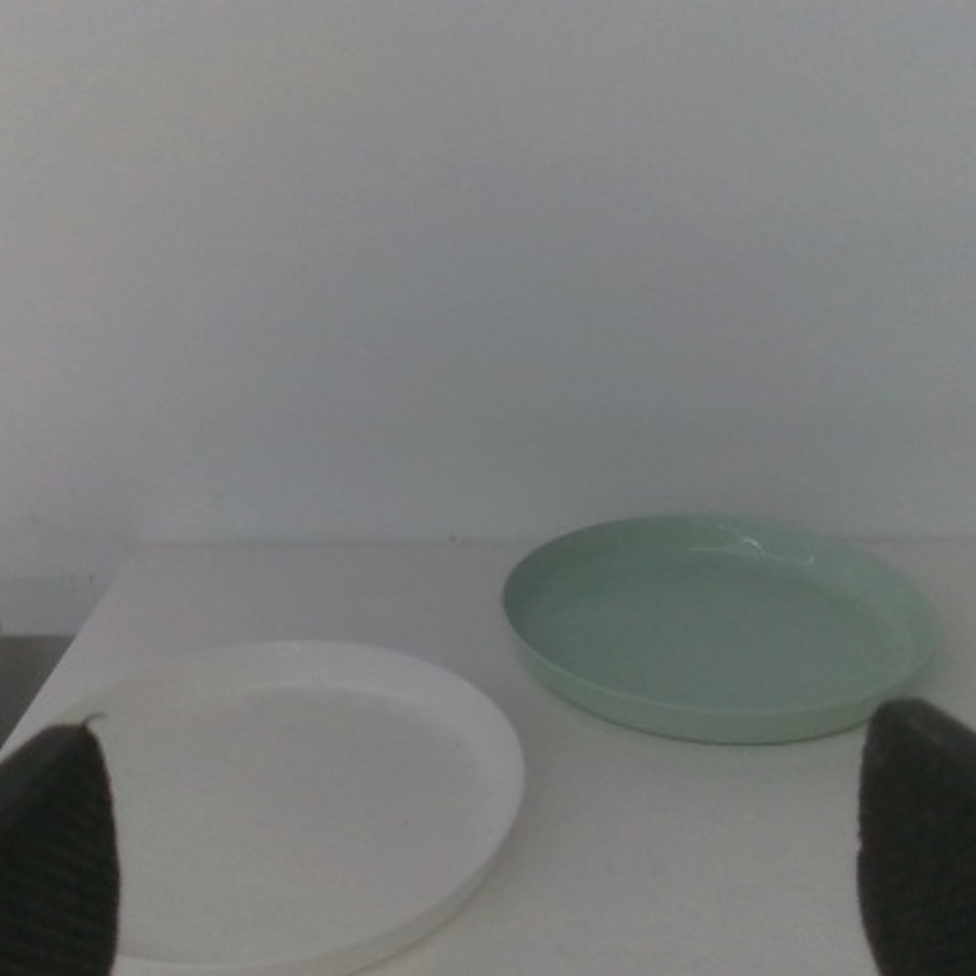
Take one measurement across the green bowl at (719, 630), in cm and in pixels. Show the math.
Actual size ~ 19.0 cm
Edges: (513, 630), (933, 630)
Size in pixels = 933 - 513 = 420 px
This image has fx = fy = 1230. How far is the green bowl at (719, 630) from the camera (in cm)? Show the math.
Depth = focal length * actual size / size in pixels = 1230 * 19.0 / 420 = 55.6 cm
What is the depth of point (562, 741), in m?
0.505
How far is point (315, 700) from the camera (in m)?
0.535
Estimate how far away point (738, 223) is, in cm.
60.4
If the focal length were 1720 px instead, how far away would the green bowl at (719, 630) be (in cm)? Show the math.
Depth = focal length * actual size / size in pixels = 1720 * 19.0 / 420 = 77.8 cm
